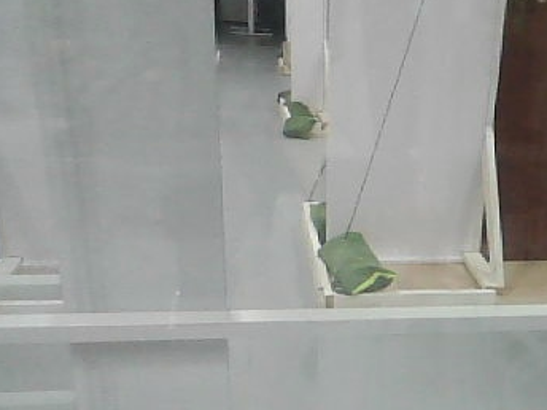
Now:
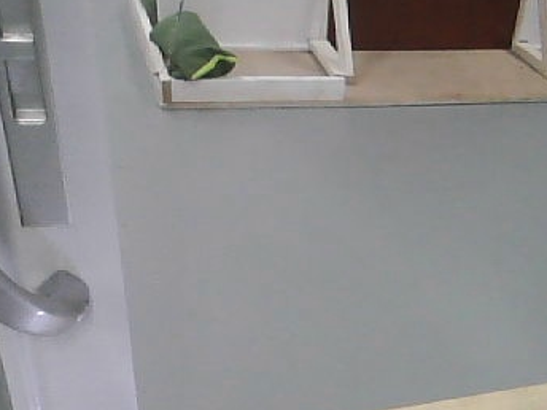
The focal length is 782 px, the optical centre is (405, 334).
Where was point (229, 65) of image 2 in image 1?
[387, 281]
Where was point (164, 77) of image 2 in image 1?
[328, 291]
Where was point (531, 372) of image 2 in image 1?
out of view
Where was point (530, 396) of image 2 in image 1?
out of view
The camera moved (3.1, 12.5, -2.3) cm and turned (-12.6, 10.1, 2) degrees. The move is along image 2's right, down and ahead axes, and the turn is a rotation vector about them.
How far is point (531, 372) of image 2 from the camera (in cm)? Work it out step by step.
Same point in image 1: out of view, so can't triangulate
Depth by eye ≈ 173.3 cm
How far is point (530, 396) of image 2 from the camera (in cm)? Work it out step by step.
Same point in image 1: out of view, so can't triangulate
Depth by eye ≈ 163.9 cm
